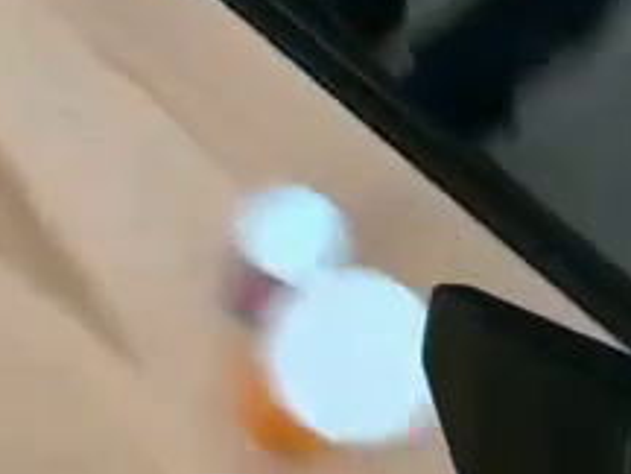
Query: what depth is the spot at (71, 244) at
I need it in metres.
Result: 0.317 metres.
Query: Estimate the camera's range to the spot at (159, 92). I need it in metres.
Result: 0.346 metres.
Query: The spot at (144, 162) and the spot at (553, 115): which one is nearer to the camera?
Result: The spot at (144, 162).
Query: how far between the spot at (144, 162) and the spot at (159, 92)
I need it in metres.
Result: 0.030 metres.
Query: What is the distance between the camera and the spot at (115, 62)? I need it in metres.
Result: 0.346 metres.
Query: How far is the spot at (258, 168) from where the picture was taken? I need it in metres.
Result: 0.345 metres.
